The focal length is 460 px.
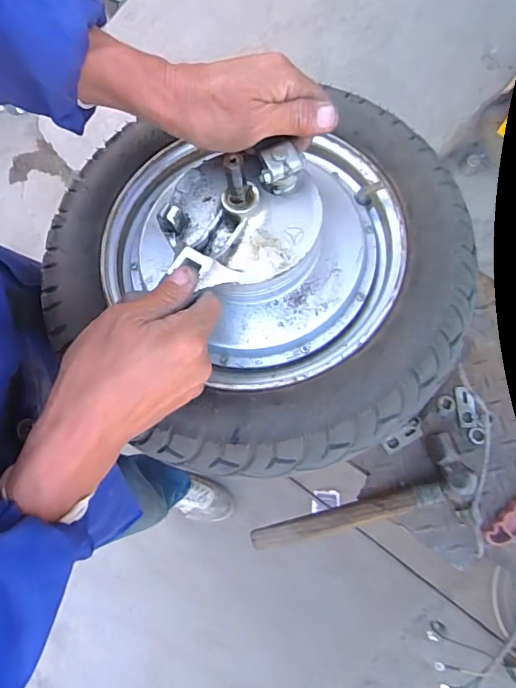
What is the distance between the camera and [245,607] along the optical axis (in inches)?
54.07

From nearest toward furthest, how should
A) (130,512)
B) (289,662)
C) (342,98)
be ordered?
1. (342,98)
2. (130,512)
3. (289,662)

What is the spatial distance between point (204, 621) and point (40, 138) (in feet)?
5.82

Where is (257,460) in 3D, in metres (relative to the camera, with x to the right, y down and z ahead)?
(0.000, 0.089, 0.349)

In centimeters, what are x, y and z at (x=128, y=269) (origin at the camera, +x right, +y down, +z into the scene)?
(-12.1, -6.9, 43.0)

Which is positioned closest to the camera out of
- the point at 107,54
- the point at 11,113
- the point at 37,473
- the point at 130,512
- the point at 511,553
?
the point at 37,473

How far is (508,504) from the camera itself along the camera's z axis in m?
0.65

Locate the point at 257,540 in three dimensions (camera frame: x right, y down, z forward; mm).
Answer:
(0, 268, 629)

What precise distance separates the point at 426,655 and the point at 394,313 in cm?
130.8

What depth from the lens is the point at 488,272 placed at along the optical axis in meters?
1.41

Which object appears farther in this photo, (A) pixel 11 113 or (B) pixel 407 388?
(A) pixel 11 113

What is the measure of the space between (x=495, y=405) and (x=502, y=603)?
826 mm

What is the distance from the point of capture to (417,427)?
68.1 centimetres

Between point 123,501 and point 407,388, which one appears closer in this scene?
point 407,388

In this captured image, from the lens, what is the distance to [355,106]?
1.458ft

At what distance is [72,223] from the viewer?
0.43 m

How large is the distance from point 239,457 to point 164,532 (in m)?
1.25

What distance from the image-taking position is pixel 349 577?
1.31m

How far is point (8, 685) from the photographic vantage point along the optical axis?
0.27m

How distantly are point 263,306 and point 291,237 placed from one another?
6.3 cm

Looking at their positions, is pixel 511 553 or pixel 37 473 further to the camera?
pixel 511 553

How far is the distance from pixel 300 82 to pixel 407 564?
125.7 centimetres

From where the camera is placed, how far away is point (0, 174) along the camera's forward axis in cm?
172.4
